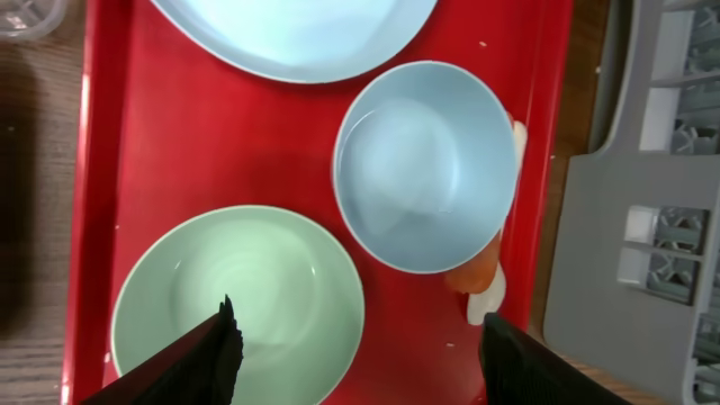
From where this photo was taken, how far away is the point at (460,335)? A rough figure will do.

11 in.

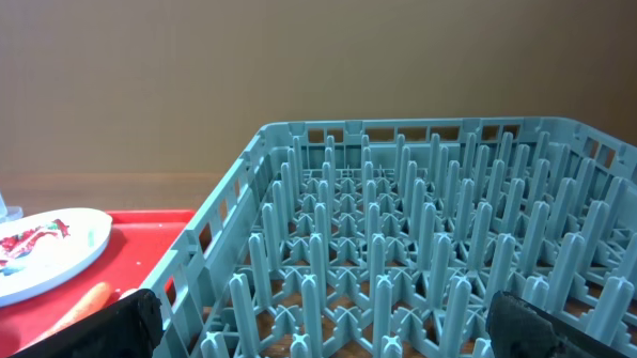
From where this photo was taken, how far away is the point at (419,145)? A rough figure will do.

22 in.

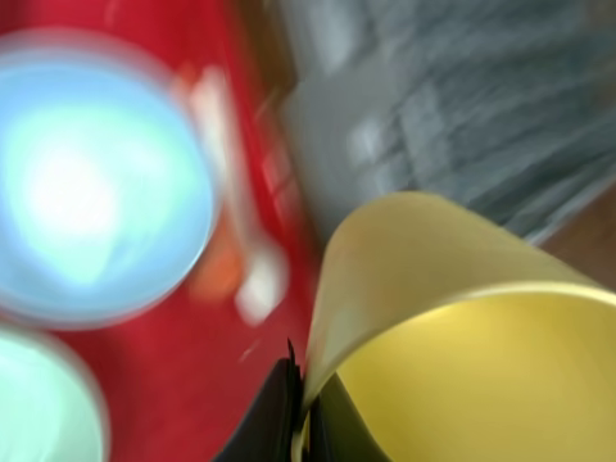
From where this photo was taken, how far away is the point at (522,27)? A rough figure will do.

19 in.

